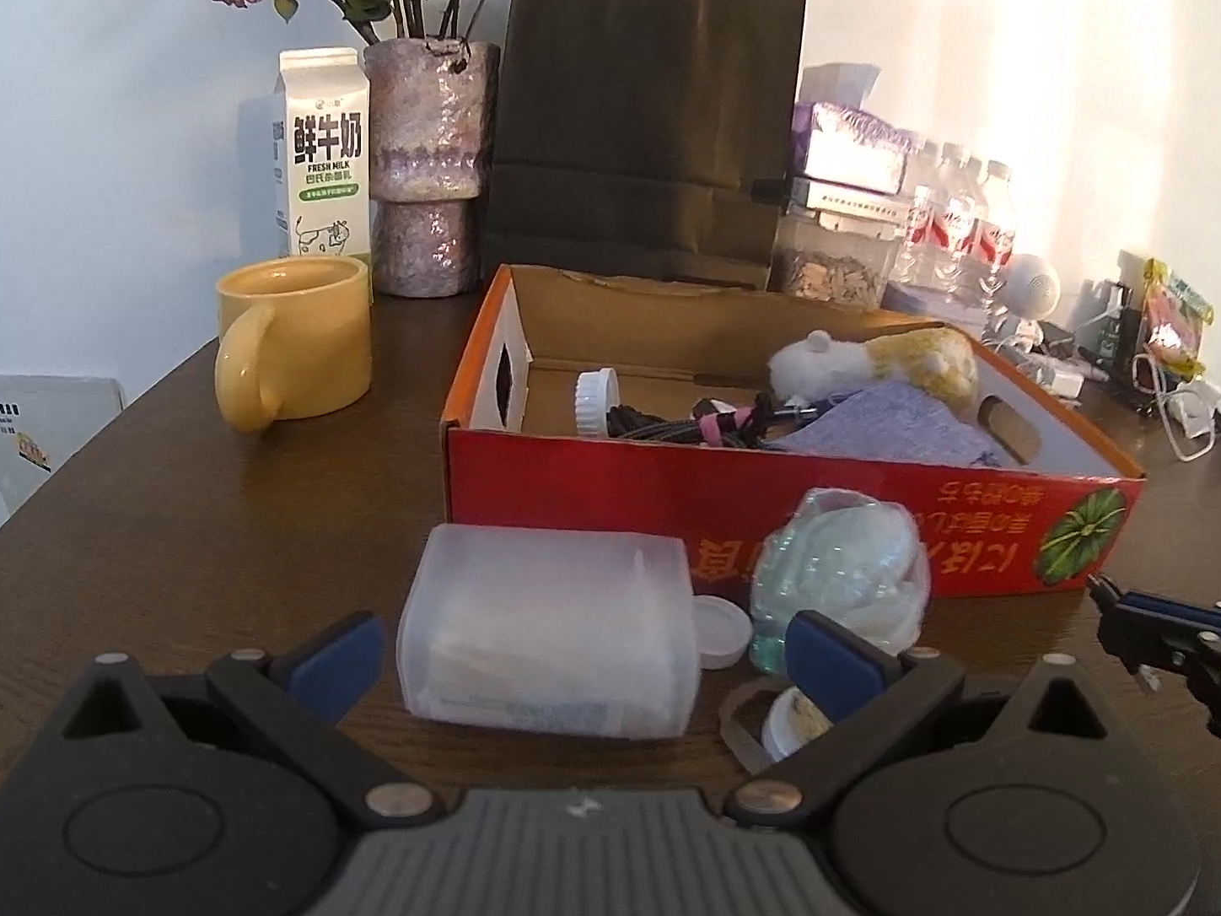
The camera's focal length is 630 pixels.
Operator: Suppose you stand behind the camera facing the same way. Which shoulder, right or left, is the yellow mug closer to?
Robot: Left.
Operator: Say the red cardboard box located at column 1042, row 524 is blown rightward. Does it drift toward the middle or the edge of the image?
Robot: The edge.
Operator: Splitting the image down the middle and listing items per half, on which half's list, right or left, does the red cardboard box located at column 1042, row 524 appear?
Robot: Right.
